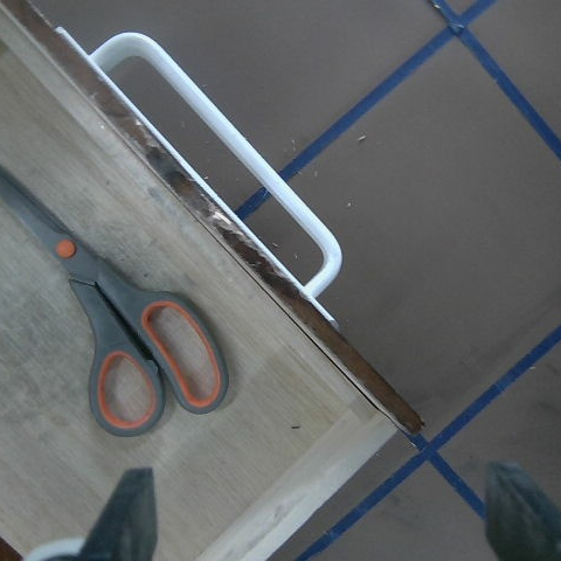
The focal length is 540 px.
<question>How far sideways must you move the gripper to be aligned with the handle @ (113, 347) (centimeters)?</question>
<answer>10 left</answer>
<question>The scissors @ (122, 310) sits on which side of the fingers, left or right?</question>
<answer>left</answer>
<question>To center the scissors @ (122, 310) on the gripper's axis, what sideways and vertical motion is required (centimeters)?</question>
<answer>10 left and 3 up</answer>
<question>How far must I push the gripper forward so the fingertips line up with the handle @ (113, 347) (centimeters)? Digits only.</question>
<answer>14</answer>
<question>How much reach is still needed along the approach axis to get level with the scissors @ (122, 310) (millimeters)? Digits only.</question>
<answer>142</answer>
